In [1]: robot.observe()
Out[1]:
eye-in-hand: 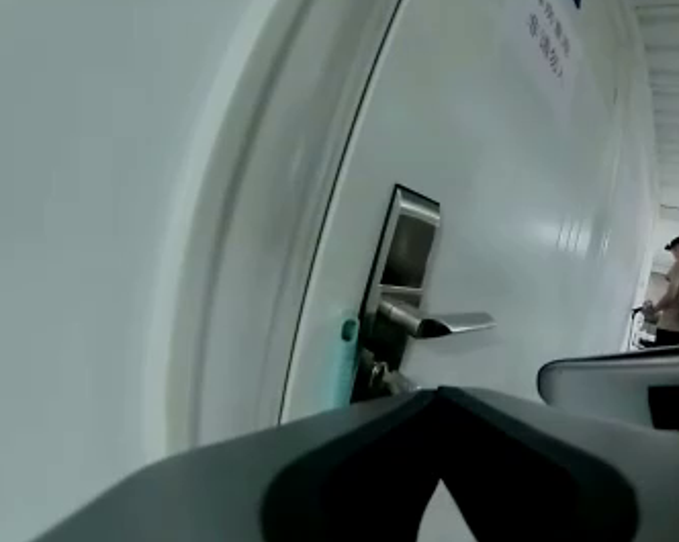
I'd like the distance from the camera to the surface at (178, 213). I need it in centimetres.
approximately 20.2 centimeters
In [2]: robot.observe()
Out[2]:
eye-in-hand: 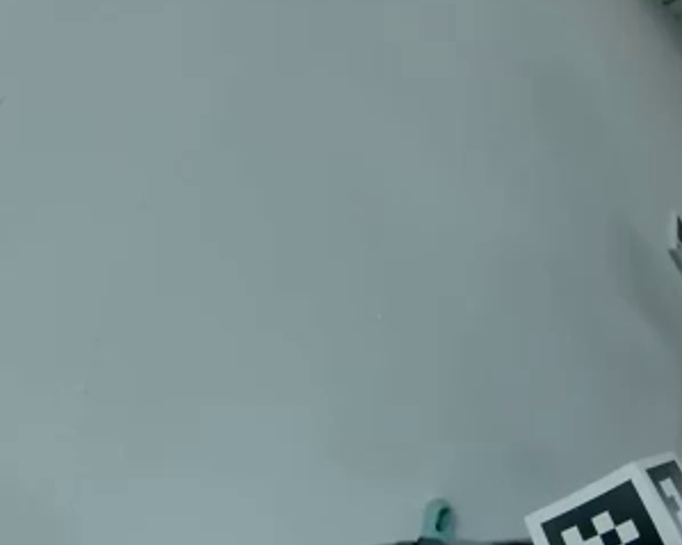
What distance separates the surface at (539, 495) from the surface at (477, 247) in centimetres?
approximately 26.6 centimeters
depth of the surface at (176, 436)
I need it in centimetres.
approximately 17.9 centimeters
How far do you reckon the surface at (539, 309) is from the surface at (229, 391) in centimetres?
approximately 28.6 centimeters
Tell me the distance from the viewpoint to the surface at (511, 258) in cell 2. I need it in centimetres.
approximately 30.2 centimeters
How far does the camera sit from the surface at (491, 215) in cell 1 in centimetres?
approximately 39.8 centimeters
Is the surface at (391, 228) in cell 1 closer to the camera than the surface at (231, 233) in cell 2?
no
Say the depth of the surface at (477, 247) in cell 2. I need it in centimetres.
approximately 28.8 centimeters
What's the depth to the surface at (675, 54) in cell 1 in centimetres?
approximately 82.8 centimeters
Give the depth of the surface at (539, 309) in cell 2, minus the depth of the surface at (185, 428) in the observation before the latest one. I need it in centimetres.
7.0 centimeters
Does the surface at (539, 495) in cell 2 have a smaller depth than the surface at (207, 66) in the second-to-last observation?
no
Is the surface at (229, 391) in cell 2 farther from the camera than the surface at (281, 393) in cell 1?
no
